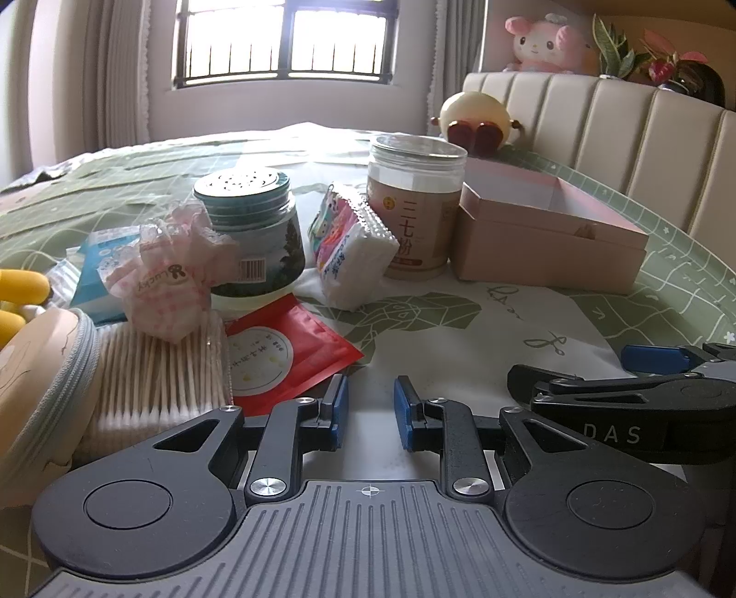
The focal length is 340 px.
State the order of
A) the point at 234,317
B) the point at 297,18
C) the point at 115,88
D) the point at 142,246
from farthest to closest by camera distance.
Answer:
the point at 297,18, the point at 115,88, the point at 234,317, the point at 142,246

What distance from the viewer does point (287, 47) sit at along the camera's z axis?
1660 mm

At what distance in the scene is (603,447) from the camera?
6.3cm

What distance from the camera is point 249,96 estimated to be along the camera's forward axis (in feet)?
5.662

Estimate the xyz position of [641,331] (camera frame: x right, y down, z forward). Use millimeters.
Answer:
(222, 23, 215)

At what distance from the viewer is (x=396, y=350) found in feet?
0.609

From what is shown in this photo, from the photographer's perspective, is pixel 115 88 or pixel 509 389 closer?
pixel 509 389

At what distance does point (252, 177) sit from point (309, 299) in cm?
9.0

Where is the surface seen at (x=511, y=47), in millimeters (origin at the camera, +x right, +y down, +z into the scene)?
(622, -1119, 1099)

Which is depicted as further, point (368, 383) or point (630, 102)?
point (630, 102)

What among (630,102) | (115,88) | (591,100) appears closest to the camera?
(630,102)

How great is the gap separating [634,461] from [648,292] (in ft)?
1.061

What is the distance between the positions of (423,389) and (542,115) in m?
1.002

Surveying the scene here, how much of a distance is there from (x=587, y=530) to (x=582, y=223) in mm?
266

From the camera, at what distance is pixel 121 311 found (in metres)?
0.166

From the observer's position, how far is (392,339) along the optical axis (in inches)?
7.60

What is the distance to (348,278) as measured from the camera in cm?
20.2

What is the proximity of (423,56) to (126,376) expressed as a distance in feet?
7.730

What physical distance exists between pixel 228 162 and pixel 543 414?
2.202 ft

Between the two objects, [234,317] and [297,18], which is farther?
[297,18]

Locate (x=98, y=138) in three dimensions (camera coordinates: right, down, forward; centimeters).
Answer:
(-168.5, -102.6, 144.7)

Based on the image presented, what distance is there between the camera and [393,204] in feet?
0.767

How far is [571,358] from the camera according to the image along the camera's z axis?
18.4cm
